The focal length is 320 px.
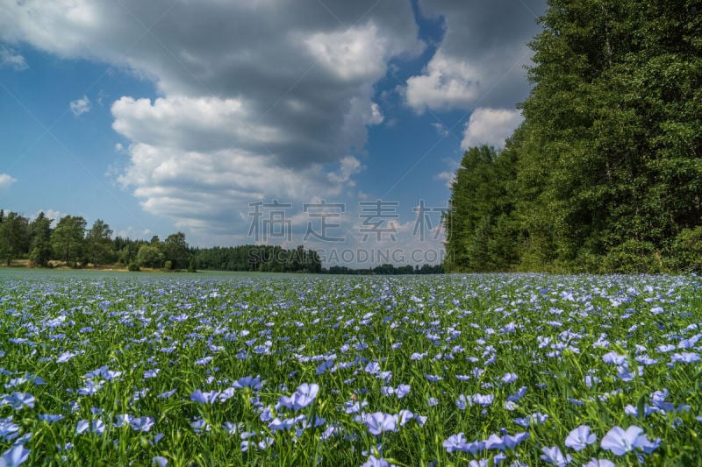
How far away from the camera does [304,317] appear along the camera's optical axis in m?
5.33

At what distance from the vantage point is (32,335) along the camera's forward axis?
3877 millimetres

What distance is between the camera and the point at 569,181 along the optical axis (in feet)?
55.1

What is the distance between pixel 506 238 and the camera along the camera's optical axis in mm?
33250

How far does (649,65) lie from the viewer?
13469 mm

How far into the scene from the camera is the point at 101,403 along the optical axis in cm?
206

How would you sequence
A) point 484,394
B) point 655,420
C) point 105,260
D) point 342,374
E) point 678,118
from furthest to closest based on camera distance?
point 105,260, point 678,118, point 342,374, point 484,394, point 655,420

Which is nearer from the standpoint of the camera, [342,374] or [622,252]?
[342,374]

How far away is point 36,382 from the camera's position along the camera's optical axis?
2.03 meters

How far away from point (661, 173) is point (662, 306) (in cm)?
1338

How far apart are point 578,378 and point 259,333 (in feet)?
12.0

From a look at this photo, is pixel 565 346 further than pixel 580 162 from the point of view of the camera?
No

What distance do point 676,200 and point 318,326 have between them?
17.7 metres

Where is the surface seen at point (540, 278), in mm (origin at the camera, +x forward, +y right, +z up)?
(12672, 7387, -1748)

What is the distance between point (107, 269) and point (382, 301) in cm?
8002

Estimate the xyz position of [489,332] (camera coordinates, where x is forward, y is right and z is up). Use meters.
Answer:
(3.82, 1.63, -1.17)

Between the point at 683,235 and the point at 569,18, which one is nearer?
the point at 683,235

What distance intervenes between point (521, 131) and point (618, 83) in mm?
19893

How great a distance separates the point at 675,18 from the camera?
14070 millimetres

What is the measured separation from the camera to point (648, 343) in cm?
312

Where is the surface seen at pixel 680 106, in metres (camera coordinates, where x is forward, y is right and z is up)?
(13.35, 13.56, 5.24)

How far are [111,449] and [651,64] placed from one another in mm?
19734

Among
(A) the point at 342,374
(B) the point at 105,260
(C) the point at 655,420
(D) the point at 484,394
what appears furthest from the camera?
(B) the point at 105,260
